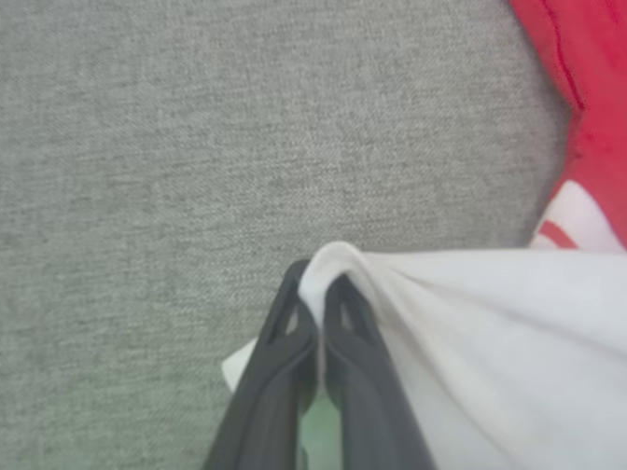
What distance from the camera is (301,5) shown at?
131mm

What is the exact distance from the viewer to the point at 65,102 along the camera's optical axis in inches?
4.94

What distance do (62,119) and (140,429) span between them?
8.2 centimetres

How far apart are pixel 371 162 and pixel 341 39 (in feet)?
0.128

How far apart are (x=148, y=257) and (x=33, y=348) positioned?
0.105ft

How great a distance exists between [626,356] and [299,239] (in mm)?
75

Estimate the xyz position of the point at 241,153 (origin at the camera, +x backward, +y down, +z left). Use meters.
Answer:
(-0.116, -0.021, 0.018)

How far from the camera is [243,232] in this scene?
0.110 metres

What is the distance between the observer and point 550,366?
91mm

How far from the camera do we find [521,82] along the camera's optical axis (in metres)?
0.118

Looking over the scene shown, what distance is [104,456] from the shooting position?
0.319 ft

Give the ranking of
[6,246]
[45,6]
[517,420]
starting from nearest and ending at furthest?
[517,420] < [6,246] < [45,6]

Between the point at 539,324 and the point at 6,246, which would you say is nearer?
the point at 539,324

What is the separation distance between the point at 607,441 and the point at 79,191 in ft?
0.436

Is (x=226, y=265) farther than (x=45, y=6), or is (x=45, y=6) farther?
(x=45, y=6)

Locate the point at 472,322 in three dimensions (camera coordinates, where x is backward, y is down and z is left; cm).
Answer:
(-9.4, 1.8, -3.4)

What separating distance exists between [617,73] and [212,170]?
0.108 metres

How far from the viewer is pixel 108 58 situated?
0.130 m

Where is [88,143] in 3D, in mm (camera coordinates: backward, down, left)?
(-121, -24, 58)

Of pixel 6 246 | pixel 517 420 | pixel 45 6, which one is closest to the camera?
pixel 517 420

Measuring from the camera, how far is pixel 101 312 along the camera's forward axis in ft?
0.348

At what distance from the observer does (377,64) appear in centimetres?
12.2
